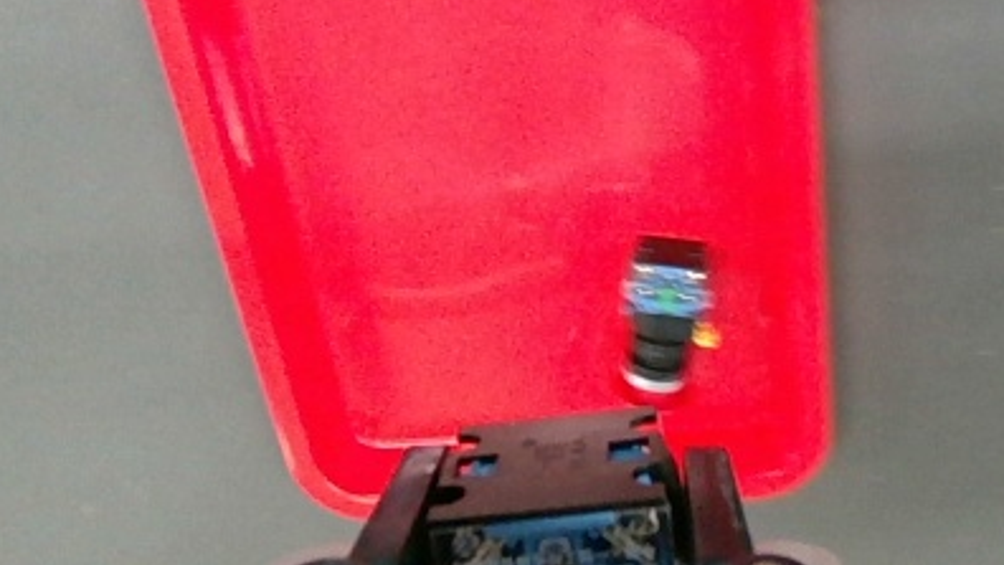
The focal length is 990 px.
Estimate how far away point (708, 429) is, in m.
0.495
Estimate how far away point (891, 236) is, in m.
0.451
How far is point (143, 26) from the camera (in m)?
0.431
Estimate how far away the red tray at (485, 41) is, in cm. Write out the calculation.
Actual span ≈ 26.9 cm
Edge pixels: (194, 161), (817, 126)
Span in pixels = √((817 - 194)² + (161 - 126)²) = 624 px
Distance from the camera = focal length · actual span / span in pixels = 990 · 26.9 / 624 = 42.7 cm
